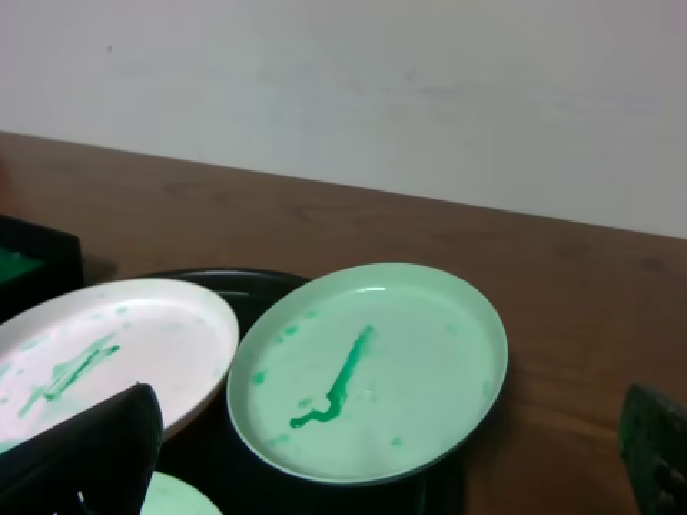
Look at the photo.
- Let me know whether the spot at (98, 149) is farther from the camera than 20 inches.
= yes
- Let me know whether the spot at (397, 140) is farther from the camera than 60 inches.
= no
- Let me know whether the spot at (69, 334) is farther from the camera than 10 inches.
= yes
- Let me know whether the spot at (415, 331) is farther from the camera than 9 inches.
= yes
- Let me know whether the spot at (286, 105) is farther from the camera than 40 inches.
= no
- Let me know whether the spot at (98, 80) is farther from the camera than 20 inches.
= yes
